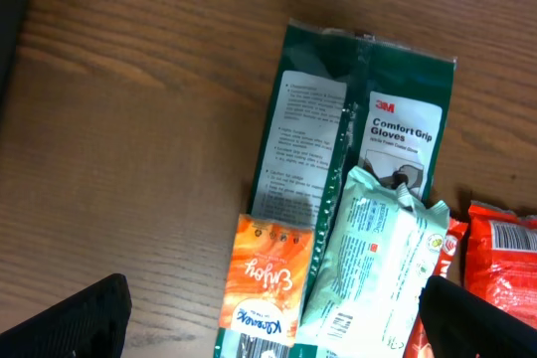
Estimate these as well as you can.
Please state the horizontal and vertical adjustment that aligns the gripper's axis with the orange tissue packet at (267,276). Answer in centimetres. It's 0.3 cm to the left and 7.1 cm down.
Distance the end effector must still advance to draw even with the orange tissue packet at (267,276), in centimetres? About 8.3 cm.
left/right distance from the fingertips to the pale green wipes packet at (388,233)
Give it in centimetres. Approximately 7.6 cm to the right.
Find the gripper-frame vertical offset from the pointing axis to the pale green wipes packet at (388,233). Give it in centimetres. It's 5.2 cm down in the gripper's frame.
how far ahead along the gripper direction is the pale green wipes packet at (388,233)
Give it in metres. About 0.103 m, forward only.
